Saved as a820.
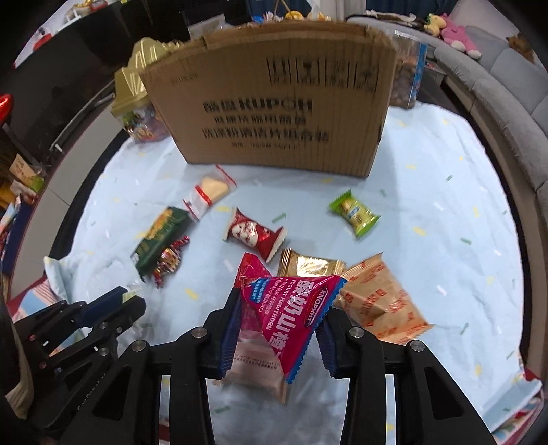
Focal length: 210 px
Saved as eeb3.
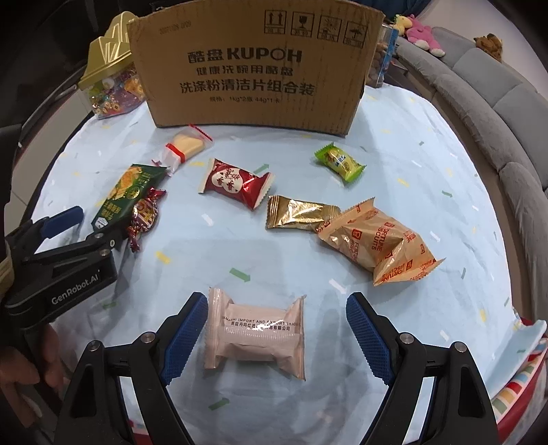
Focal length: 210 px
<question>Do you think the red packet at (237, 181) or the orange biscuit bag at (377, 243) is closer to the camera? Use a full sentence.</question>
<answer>Looking at the red packet at (237, 181) and the orange biscuit bag at (377, 243), what sits nearer the lens is the orange biscuit bag.</answer>
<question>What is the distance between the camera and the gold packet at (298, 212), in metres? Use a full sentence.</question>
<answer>Seen from the camera, the gold packet at (298, 212) lies at a depth of 0.159 m.</answer>
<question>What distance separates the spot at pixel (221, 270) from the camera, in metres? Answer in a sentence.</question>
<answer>The camera's distance to the spot at pixel (221, 270) comes out to 0.144 m.</answer>
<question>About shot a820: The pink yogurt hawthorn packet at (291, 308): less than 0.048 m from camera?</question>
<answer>no</answer>
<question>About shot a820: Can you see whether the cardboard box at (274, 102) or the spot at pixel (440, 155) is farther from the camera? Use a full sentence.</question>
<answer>Between the cardboard box at (274, 102) and the spot at pixel (440, 155), the object deeper in the scene is the spot at pixel (440, 155).</answer>
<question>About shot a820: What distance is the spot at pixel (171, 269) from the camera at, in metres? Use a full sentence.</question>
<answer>The range from the camera to the spot at pixel (171, 269) is 0.192 m.</answer>
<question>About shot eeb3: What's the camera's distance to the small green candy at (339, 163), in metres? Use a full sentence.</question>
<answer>The camera is separated from the small green candy at (339, 163) by 0.177 m.</answer>
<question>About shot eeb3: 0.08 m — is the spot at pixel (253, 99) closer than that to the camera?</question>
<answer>no</answer>
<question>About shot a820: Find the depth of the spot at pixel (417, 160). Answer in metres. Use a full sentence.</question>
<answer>The distance between the lens and the spot at pixel (417, 160) is 0.219 m.</answer>
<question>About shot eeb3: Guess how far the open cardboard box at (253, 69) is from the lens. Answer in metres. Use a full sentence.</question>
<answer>From where the picture was taken, the open cardboard box at (253, 69) is about 0.145 m away.</answer>
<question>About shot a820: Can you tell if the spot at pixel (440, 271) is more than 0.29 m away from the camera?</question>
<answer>no</answer>
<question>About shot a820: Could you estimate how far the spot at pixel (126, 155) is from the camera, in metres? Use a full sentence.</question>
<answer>The spot at pixel (126, 155) is at a depth of 0.313 m.</answer>
